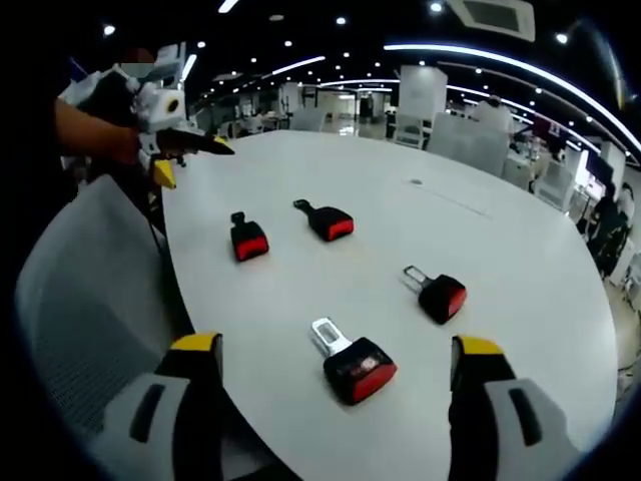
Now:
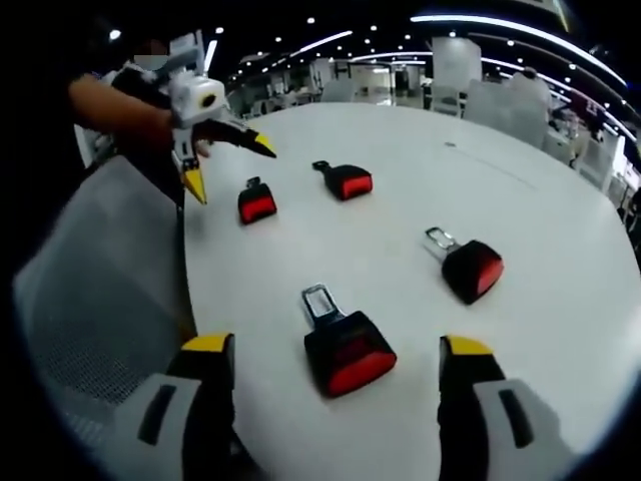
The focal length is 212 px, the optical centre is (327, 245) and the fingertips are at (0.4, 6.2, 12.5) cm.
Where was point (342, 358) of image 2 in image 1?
[357, 374]
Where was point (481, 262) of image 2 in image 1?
[449, 291]
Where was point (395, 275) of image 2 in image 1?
[381, 306]
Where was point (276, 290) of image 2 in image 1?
[284, 323]
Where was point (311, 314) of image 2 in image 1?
[322, 342]
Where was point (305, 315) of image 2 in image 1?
[316, 343]
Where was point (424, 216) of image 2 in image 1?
[398, 255]
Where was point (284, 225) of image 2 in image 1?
[277, 265]
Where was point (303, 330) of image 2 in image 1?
[316, 355]
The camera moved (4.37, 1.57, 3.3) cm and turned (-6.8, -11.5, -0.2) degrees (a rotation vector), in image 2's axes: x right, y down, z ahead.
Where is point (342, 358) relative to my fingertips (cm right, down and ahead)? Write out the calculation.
In image 1: (357, 374)
Lens distortion: large, but it has little effect on this depth
Corrected for the turn = (357, 374) rotated by (6.8, 11.5, 0.2) degrees = (399, 347)
Disparity in x = 399 - 342 = 57 px
Pixels from centre = 399 - 327 = 72 px
Depth = (focal length * move right - pixels from centre * move ahead) / disparity = (212 * 4.37 - 72 * 3.3) / 57 = (926.44 - 237.6) / 57 = 688.84 / 57 = 12.1 cm
Right of the camera ~ 0.9 cm
Down from the camera ~ 7.2 cm
From the fingertips = (right, down, depth) - fingertips = (0.9, 7.2, 12.1) - (0.4, 6.2, 12.5) = (0.5, 1.0, -0.4) cm
Between the fingers? maybe
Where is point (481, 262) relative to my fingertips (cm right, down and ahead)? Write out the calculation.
In image 1: (449, 291)
Lens distortion: too large to triangulate
Estimated depth ~ 14.1 cm
Right of the camera ~ 12.6 cm
Down from the camera ~ 1.3 cm
From the fingertips = (right, down, depth) - fingertips = (12.6, 1.3, 14.1) - (0.4, 6.2, 12.5) = (12.2, -4.9, 1.6) cm
Between the fingers? no
